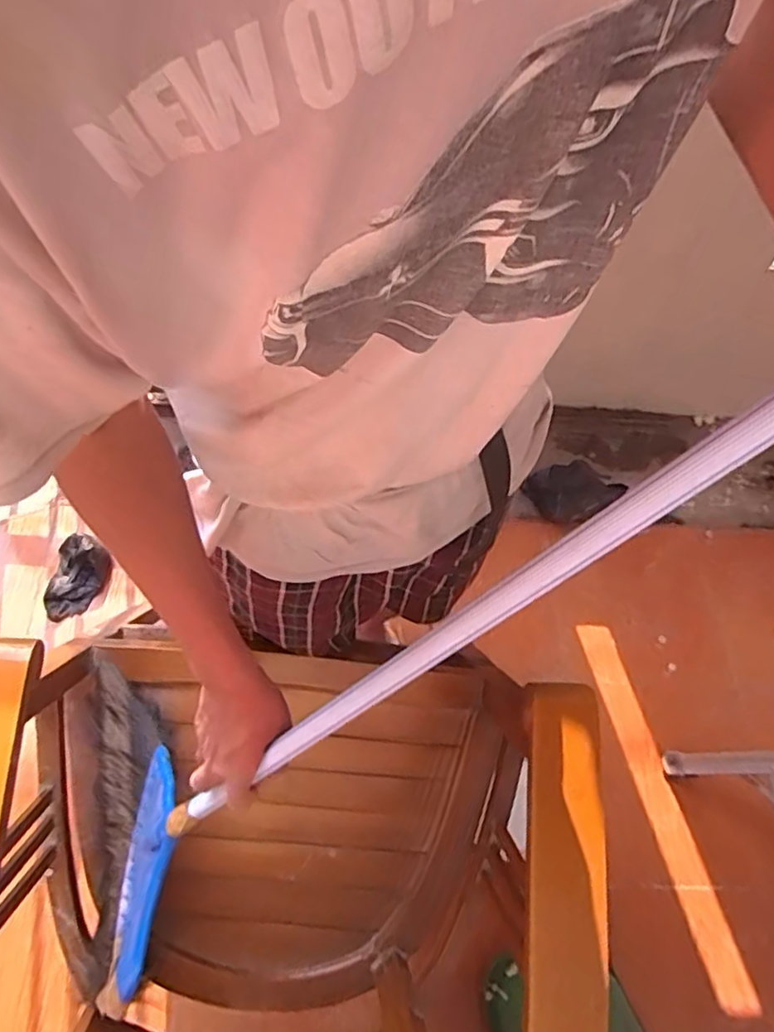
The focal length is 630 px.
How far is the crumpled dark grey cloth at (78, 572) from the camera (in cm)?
141.6
